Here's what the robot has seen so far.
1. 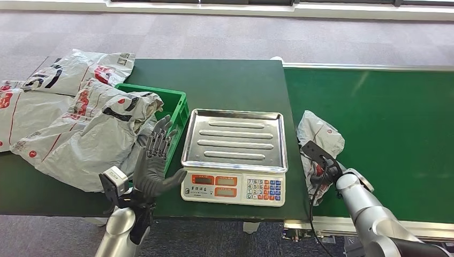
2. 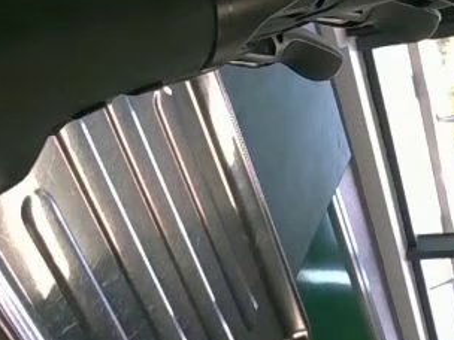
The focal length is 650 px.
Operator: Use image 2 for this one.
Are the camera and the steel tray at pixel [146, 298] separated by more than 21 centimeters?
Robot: yes
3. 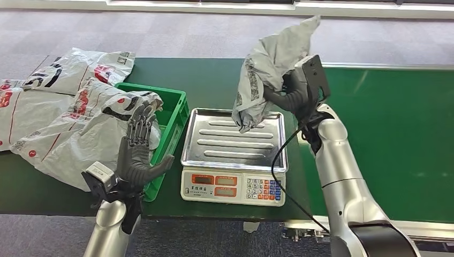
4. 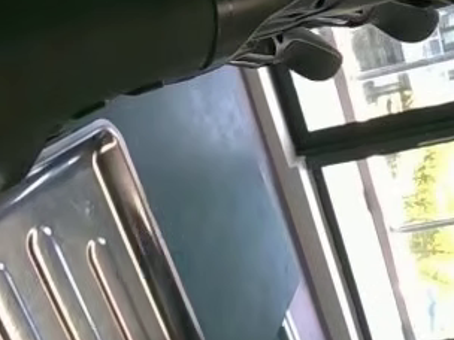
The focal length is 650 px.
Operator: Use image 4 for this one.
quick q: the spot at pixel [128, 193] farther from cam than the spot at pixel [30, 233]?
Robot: yes
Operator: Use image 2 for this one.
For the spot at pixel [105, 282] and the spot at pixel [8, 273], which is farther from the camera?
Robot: the spot at pixel [105, 282]
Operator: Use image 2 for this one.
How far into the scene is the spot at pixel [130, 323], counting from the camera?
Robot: It's roughly 36.5 centimeters from the lens.
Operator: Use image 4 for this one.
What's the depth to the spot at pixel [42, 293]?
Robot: It's about 37.7 centimeters away.
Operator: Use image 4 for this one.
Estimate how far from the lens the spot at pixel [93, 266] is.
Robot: Close to 42.3 centimeters.
